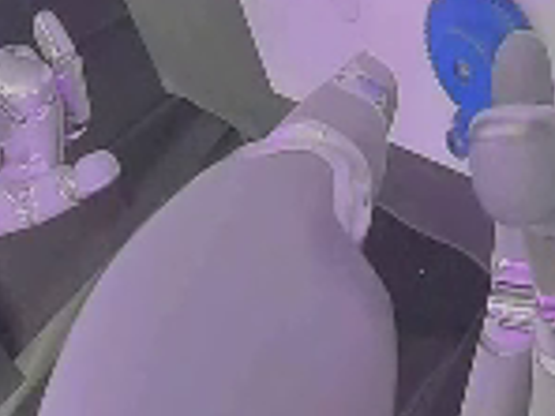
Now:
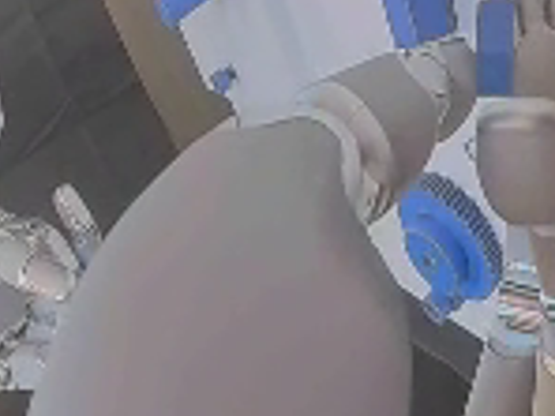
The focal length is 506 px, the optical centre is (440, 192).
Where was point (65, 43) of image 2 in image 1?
out of view
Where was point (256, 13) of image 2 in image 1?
out of view
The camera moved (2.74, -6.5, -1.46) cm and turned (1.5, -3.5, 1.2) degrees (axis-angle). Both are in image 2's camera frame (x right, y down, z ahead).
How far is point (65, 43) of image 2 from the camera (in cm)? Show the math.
Match in image 1: out of view, so can't triangulate
Depth ≈ 93.2 cm
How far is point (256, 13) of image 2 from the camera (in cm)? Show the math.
Match in image 1: out of view, so can't triangulate
Depth ≈ 24.4 cm
